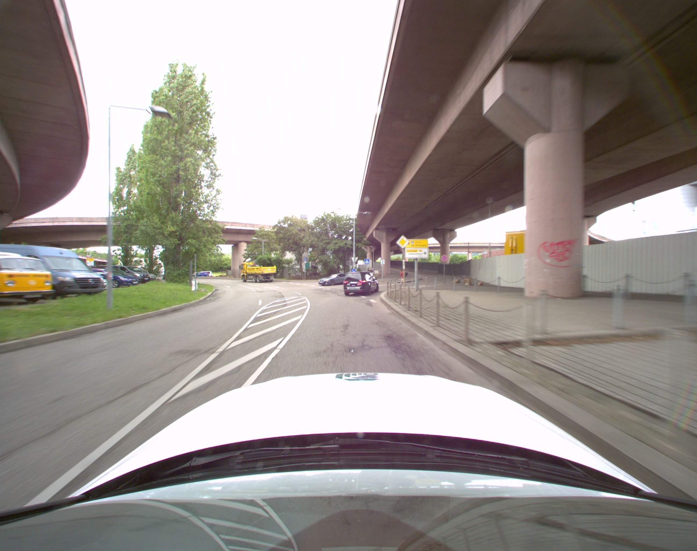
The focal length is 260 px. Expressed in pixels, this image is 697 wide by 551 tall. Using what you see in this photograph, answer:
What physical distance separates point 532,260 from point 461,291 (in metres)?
5.76

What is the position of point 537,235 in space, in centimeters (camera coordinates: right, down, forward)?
(785, -162, 1114)

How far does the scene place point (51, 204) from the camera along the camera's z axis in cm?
3679

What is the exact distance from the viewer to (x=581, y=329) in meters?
5.44

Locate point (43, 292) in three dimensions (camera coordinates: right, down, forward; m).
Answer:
(-12.69, 0.75, 10.69)

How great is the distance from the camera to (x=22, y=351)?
5938mm

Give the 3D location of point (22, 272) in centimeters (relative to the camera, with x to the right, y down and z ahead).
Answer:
(-1285, -4, 1013)

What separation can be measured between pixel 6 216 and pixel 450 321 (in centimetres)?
5129

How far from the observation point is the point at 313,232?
46892mm

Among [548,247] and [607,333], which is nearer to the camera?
[607,333]

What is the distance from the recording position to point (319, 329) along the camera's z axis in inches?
297

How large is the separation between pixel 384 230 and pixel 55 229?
221 ft

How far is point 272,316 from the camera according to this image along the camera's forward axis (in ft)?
33.5

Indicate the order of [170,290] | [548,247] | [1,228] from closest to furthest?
[548,247] < [170,290] < [1,228]

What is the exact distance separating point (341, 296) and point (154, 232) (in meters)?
26.4

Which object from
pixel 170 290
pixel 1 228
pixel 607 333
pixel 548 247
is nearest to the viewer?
pixel 607 333

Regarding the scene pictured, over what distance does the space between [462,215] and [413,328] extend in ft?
141

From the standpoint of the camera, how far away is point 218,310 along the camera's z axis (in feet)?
41.2

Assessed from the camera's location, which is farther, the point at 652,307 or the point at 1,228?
the point at 1,228

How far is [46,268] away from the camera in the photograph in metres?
11.2

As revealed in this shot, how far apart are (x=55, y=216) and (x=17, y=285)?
6142 cm

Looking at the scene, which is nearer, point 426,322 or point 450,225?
point 426,322

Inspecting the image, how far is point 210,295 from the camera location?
850 inches
